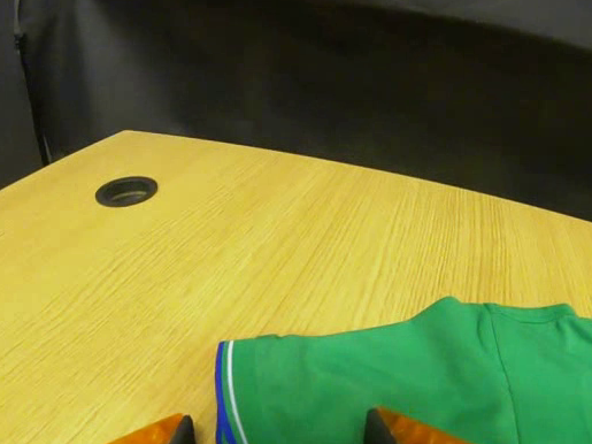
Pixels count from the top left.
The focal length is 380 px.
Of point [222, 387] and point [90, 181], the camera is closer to point [222, 387].
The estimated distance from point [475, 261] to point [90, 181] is 338 millimetres.
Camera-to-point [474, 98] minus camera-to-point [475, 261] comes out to 53 millimetres.
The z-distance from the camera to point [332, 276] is 212 millimetres.
